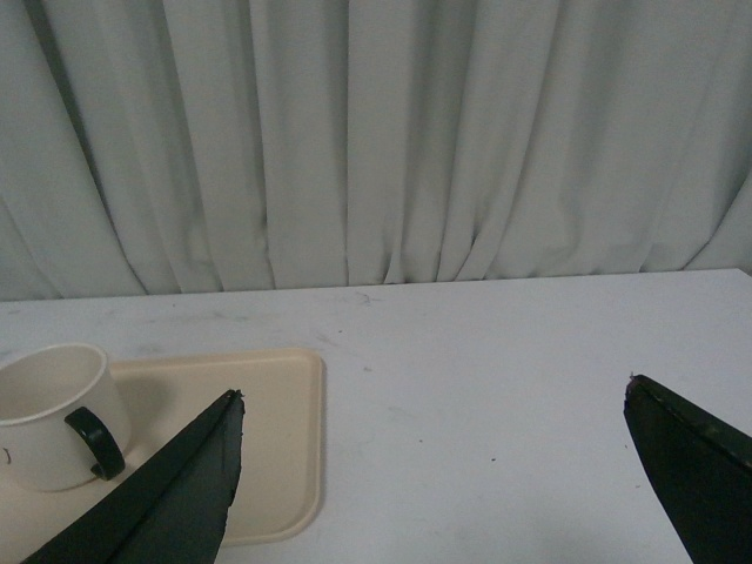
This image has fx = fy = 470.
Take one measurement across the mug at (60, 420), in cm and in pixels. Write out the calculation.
Real size ≈ 11.9 cm
Opposite edges: (37, 350), (81, 484)
Size in pixels = √((81 − 37)² + (484 − 350)²) = 141 px
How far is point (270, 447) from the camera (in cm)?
41.5
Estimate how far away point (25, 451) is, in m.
0.345
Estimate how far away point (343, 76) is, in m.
0.487
